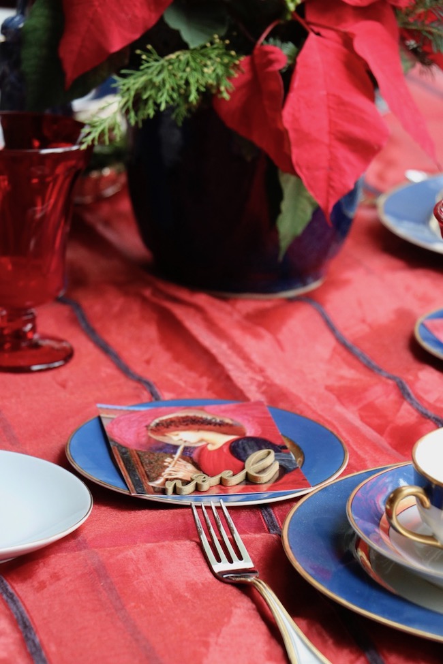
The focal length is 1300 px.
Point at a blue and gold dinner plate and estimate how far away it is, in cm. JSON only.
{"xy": [289, 425], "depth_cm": 105.5}
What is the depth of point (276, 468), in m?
0.981
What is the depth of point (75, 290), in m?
1.369
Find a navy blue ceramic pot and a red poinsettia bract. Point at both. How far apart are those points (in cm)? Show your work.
Navy blue ceramic pot: pixel (221, 211), depth ≈ 129.7 cm
Red poinsettia bract: pixel (260, 105), depth ≈ 116.1 cm
Offset across the image ≈ 8.9 cm
Depth offset = 129.7 - 116.1 = 13.6 cm
Total distance = sqrt(offset across the image^2 + depth offset^2) = sqrt(8.9^2 + 13.6^2) = 16.3 cm
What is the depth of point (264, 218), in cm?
129.1
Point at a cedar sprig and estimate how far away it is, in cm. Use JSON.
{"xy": [165, 87], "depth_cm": 116.9}
